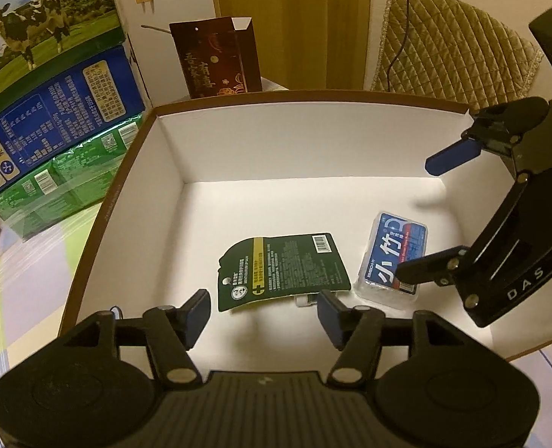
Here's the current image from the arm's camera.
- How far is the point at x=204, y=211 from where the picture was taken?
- The depth is 10.8 inches.
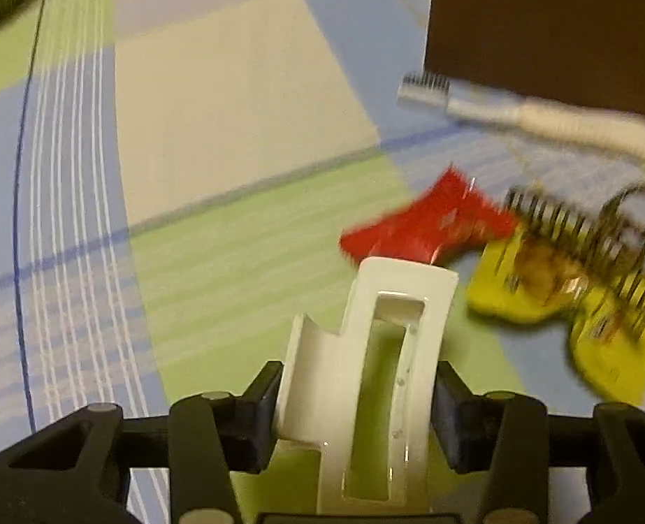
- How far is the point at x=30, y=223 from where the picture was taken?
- The depth is 10.6 inches.
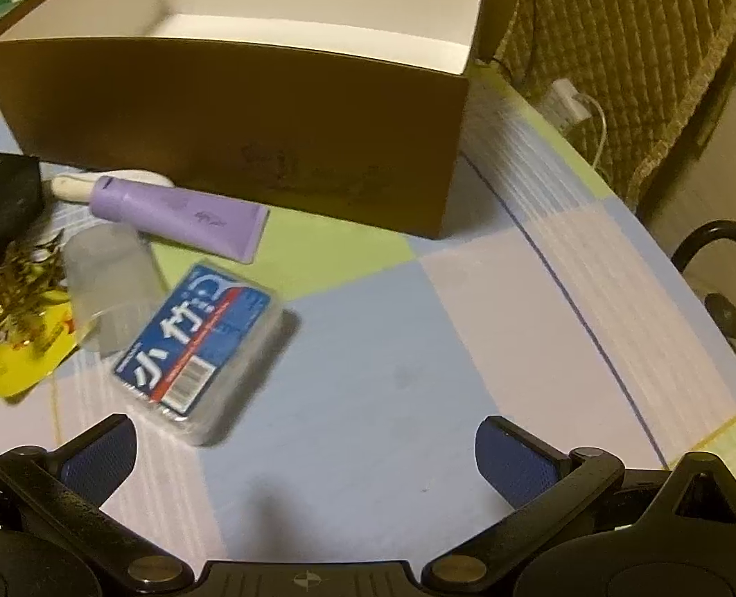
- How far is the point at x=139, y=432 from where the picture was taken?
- The depth is 9.8 inches.
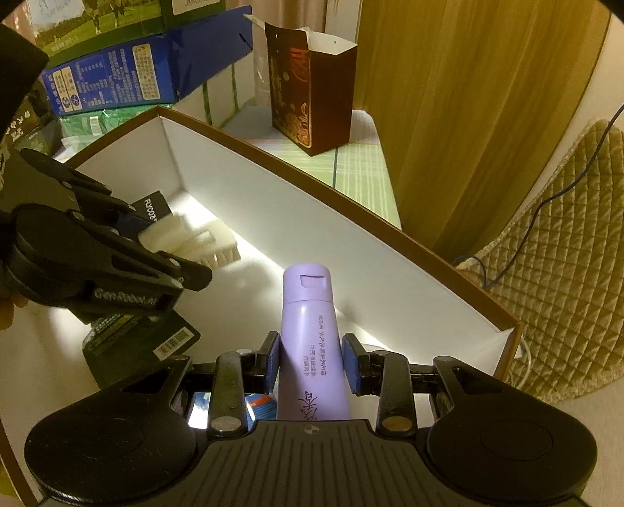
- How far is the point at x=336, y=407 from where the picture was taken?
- The depth is 4.2 inches.
